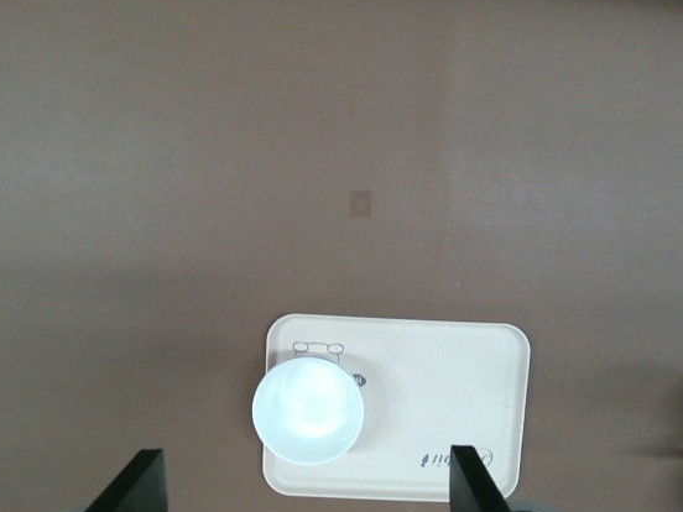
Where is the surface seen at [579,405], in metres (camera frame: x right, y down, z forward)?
(0.287, 0.180, 0.567)

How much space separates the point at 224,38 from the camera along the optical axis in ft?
1.76

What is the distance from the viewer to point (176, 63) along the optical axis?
1.769ft

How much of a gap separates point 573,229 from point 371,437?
340mm

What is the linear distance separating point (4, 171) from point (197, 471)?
1.365 feet

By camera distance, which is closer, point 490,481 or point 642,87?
point 490,481

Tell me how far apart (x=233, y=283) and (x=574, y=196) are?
0.41 meters

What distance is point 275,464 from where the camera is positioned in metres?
0.57

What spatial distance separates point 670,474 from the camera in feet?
1.88

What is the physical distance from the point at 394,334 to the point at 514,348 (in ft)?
0.47

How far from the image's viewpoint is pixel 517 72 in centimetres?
54.2

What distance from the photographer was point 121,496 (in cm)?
11.8

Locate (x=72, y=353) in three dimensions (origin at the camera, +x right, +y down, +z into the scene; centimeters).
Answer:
(-31.8, 11.5, 55.9)

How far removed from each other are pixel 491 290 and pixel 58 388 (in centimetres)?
52.6

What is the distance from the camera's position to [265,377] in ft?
1.68

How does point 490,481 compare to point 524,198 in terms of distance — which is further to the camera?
point 524,198

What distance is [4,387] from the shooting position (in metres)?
0.56

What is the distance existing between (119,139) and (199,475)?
0.41m

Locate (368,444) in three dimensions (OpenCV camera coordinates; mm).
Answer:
(32, 227, 567)

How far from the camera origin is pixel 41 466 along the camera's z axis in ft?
1.86
